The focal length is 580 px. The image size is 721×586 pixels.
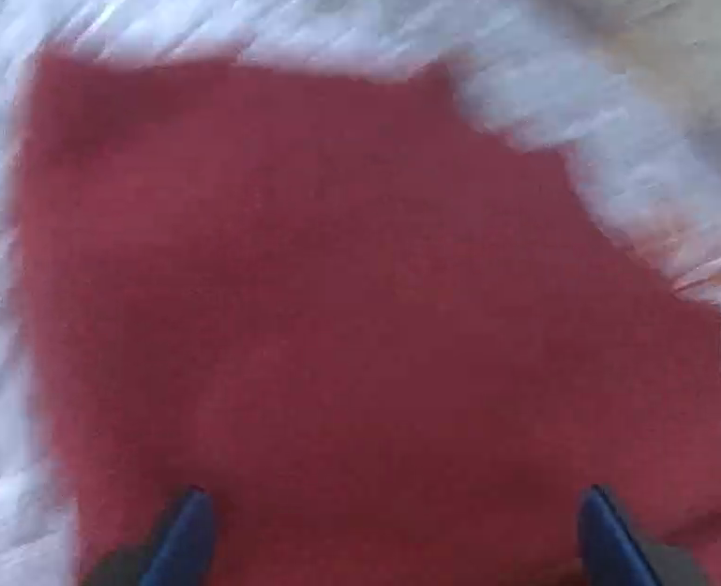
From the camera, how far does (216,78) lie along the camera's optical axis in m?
0.195

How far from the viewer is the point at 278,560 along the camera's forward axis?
132 millimetres

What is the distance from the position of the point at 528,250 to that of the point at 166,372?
0.198 meters

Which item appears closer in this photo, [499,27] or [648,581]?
[648,581]

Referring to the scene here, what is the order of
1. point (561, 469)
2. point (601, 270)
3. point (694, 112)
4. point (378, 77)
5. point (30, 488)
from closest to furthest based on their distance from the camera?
point (30, 488), point (561, 469), point (378, 77), point (601, 270), point (694, 112)

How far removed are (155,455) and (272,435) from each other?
0.109 ft

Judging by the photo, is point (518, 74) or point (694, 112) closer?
point (518, 74)

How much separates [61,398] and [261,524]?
5.8 centimetres

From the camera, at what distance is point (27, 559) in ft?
0.346

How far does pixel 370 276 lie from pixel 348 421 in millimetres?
54

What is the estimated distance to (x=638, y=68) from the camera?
57.3 centimetres

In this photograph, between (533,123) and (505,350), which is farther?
(533,123)

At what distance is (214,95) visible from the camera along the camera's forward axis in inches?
7.50

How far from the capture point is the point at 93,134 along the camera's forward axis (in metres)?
0.154

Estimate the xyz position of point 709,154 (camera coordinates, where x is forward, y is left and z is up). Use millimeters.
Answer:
(649, -455, 196)

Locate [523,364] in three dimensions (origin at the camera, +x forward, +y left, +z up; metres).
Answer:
(0.234, -0.068, -0.029)

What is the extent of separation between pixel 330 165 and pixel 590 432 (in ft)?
0.533

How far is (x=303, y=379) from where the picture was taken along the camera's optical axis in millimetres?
162

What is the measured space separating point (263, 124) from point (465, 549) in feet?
0.524

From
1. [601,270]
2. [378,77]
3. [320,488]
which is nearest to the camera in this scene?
[320,488]

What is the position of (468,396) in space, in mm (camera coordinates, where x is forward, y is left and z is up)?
(204, -39, -37)

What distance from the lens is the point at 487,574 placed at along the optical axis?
0.555 feet

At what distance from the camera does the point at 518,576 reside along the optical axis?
17.7 centimetres
